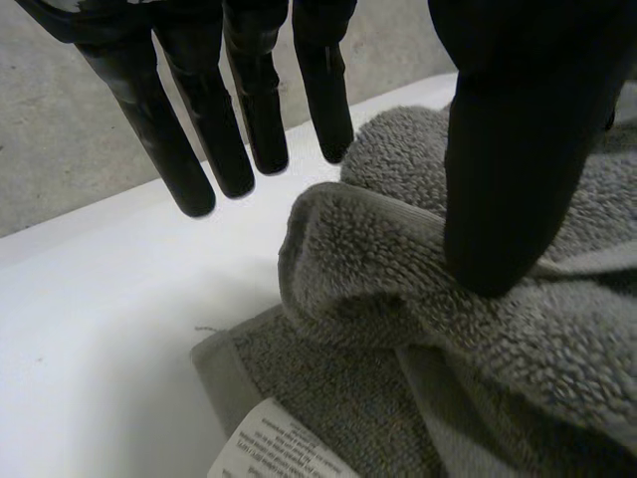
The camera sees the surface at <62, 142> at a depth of 0.510 metres.
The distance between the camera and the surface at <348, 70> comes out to 0.775 metres.
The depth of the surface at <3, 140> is 0.473 metres.
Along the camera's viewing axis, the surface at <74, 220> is 0.487 metres out.
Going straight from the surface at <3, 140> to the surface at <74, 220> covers 0.125 metres.
